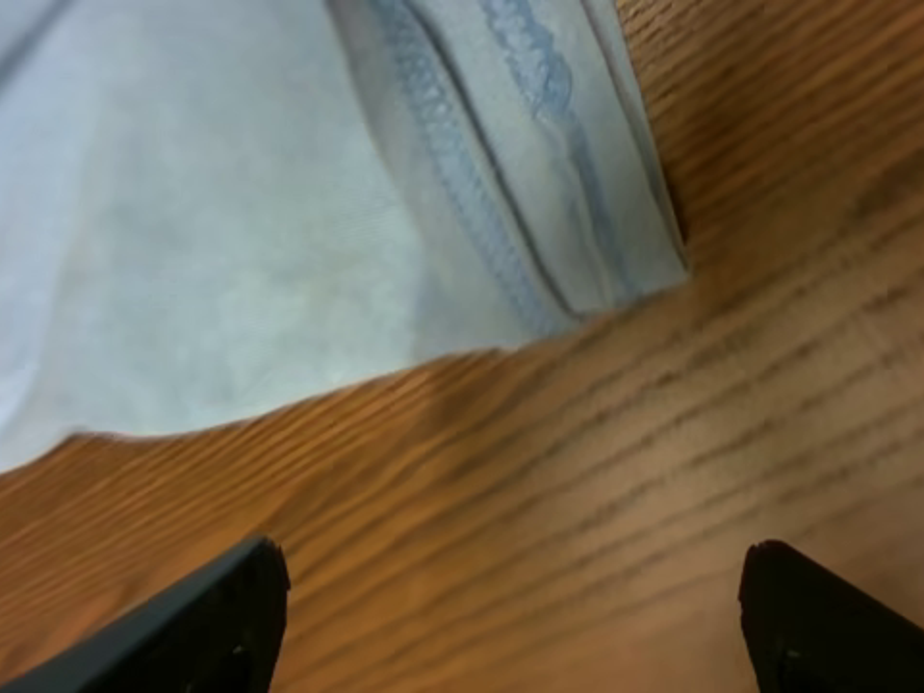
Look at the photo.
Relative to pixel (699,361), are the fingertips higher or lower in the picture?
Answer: In the picture, the fingertips appear lower than pixel (699,361).
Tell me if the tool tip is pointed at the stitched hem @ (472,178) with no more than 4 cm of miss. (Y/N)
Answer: N
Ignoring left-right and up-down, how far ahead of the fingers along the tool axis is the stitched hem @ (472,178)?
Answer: Around 54 mm forward.
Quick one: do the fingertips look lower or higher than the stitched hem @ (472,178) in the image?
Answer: In the image, the fingertips appear lower than the stitched hem @ (472,178).
